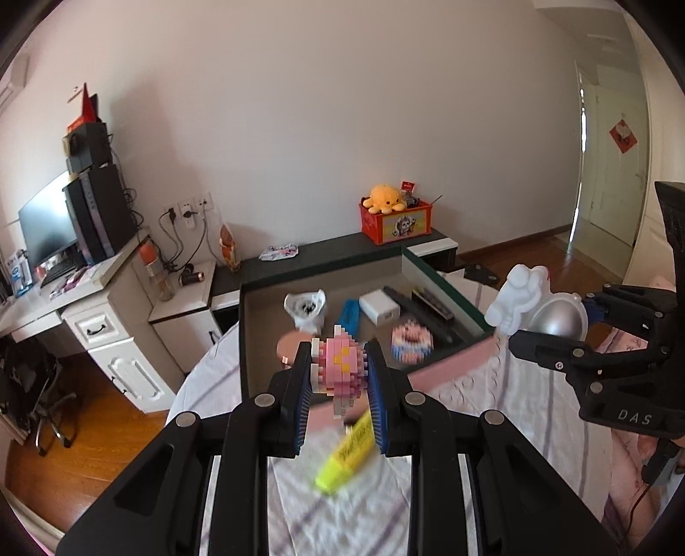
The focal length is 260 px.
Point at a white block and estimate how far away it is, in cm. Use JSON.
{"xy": [378, 307], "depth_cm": 36.2}
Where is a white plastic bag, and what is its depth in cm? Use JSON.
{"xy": [306, 307], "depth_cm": 35.1}
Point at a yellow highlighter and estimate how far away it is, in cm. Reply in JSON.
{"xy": [344, 453], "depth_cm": 20.4}
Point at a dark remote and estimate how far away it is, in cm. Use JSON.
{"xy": [418, 311], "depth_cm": 33.5}
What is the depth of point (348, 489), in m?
0.18
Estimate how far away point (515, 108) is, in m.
1.30
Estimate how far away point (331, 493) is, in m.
0.18
